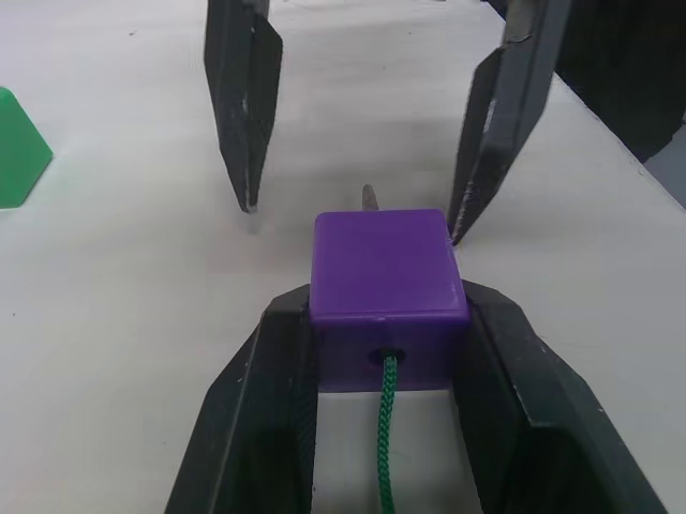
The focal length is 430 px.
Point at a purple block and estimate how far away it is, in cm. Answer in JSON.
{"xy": [388, 289], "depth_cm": 7.8}
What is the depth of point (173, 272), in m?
0.116
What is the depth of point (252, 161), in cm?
11.0
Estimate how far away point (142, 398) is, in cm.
9.3
